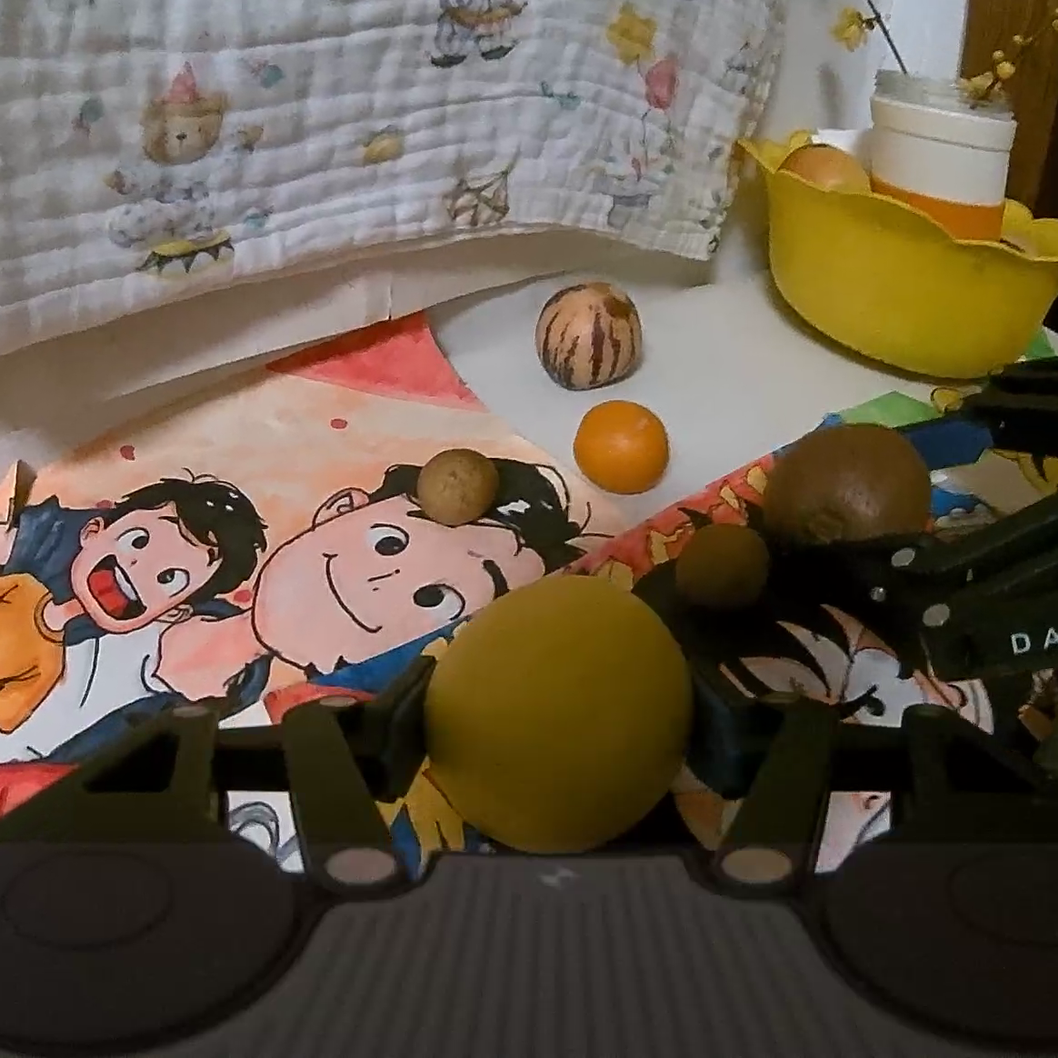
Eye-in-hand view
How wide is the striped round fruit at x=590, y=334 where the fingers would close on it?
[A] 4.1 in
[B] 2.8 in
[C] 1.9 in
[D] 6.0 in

[C] 1.9 in

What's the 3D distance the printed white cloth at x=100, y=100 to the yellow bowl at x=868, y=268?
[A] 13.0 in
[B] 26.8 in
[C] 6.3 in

[A] 13.0 in

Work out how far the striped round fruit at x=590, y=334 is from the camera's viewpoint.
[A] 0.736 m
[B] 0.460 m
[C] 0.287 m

[C] 0.287 m

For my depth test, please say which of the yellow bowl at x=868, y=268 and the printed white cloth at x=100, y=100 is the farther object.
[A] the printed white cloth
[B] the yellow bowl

[B] the yellow bowl

